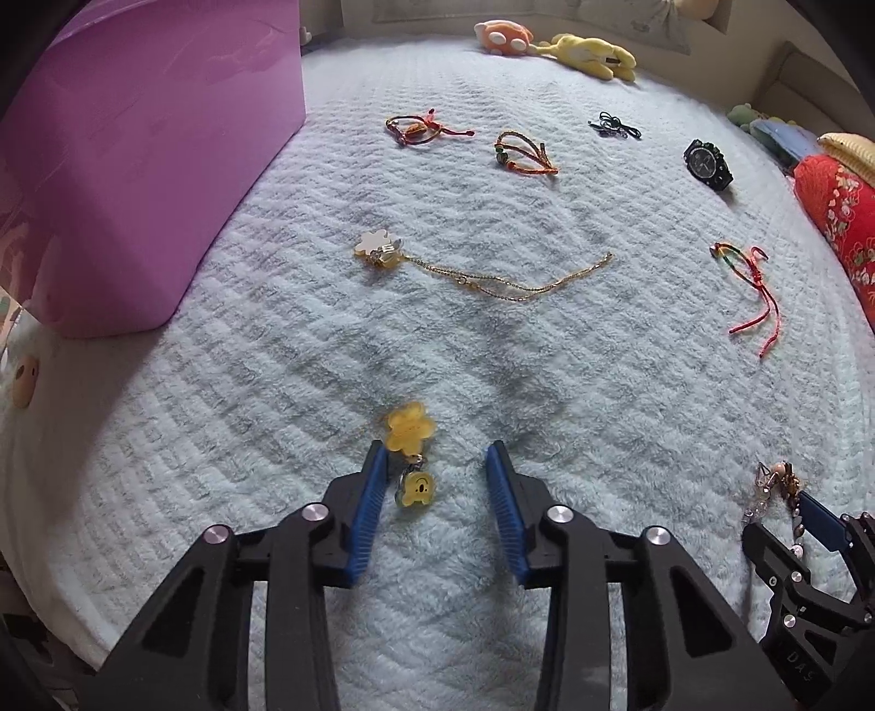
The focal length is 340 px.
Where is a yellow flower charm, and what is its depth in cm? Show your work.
Pixel: (411, 425)
Edges: (388, 426), (434, 431)
Span in the image = √((434 − 388)² + (431 − 426)²) = 46 px
True span ≈ 1.7 cm
Distance from the camera = focal length × true span ÷ span in the image = 340 × 1.7 ÷ 46 = 12.6 cm
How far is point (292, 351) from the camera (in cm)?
14.0
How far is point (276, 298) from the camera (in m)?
0.155
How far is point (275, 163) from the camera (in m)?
0.233
